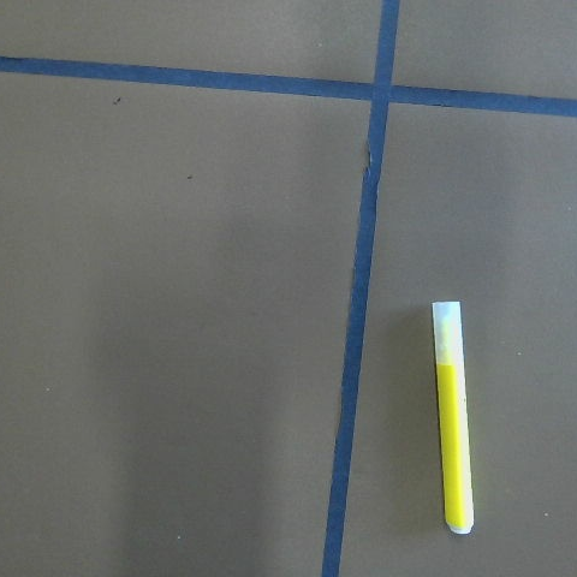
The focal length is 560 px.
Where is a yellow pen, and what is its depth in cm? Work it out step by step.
Location: (453, 415)
Edge pixels: (446, 302), (460, 533)
Size in pixels = sqrt((460 - 446)^2 + (533 - 302)^2) = 231 px
Real size ≈ 13.4 cm
Distance from the camera = focal length * real size / size in pixels = 560 * 13.4 / 231 = 32.5 cm
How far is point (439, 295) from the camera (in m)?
0.329
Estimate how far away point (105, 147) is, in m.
0.341
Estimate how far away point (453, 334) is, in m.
0.323
